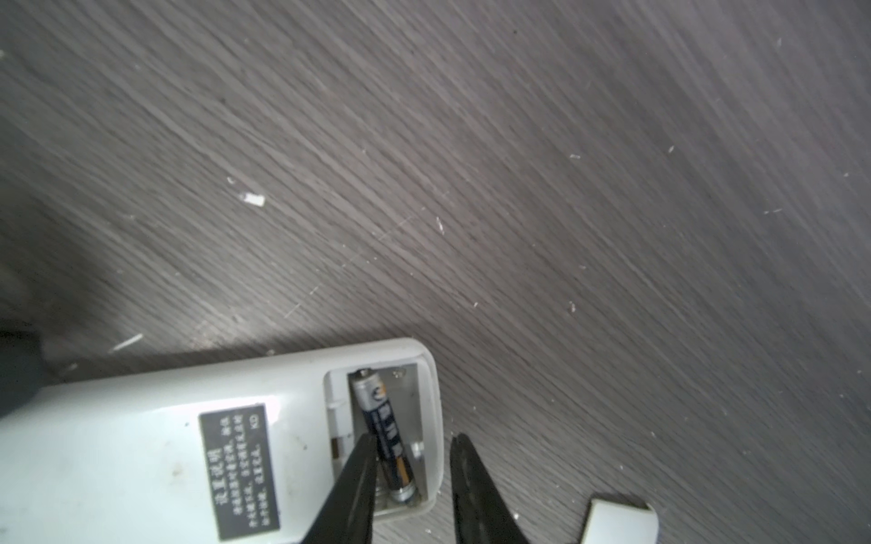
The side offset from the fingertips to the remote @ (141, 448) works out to 7.5 centimeters to the left.
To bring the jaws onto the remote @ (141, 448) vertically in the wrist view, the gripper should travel 1.0 centimeters up.
